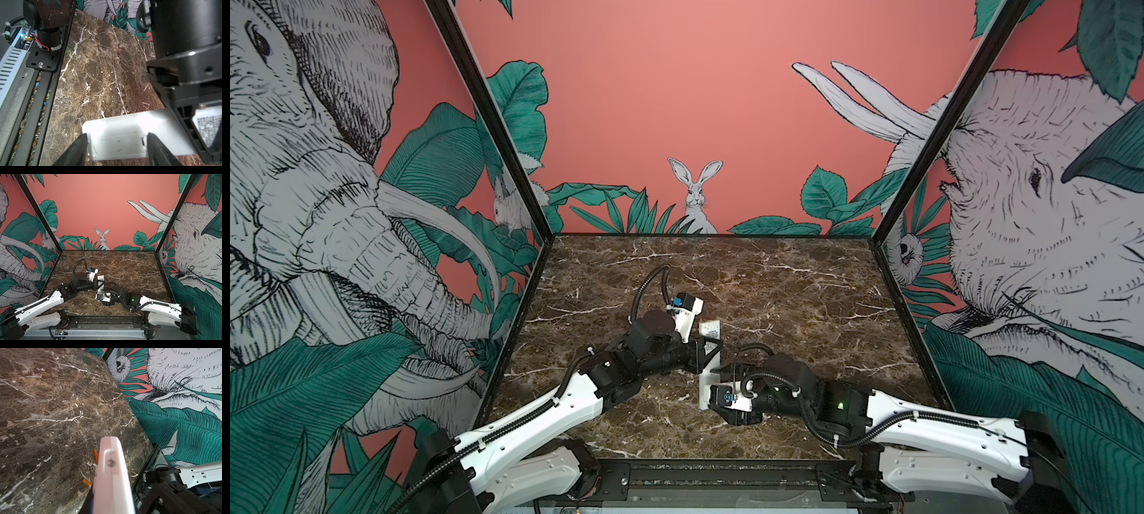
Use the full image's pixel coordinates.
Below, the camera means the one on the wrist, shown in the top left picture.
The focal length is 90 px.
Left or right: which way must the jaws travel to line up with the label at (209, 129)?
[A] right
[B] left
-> [A] right
